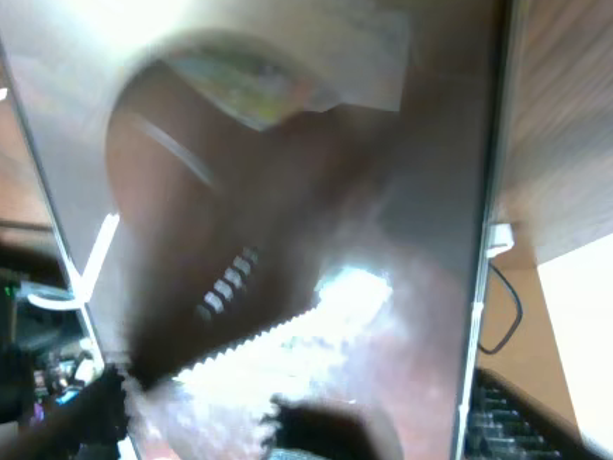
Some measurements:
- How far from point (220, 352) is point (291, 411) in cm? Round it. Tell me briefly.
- About 2 centimetres.
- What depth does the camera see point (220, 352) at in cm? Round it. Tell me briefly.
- 9 centimetres or so.
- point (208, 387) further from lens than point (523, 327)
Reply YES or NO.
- NO.
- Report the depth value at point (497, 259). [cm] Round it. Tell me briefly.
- Looks like 84 centimetres.
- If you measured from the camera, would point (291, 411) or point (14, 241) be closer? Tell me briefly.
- Point (291, 411) sits closer.
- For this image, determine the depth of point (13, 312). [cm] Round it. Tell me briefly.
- Point (13, 312) sits about 44 centimetres away.
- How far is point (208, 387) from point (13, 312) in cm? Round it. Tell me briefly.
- approx 44 centimetres
